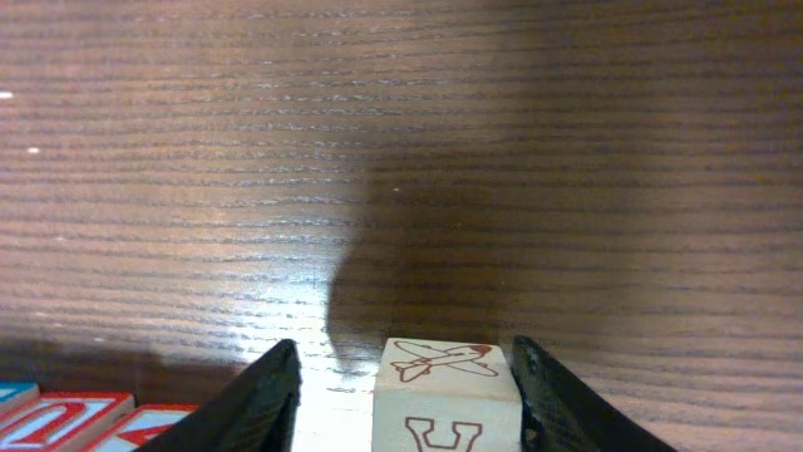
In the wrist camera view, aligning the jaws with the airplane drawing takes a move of 15 millimeters to the right and 0 millimeters up.
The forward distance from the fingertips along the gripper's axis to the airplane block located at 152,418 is 6 millimeters.
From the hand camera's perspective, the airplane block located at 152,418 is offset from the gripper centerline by 23 millimeters down.
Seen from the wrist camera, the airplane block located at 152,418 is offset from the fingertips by 67 millimeters to the left.
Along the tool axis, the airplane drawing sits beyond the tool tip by 5 millimeters.
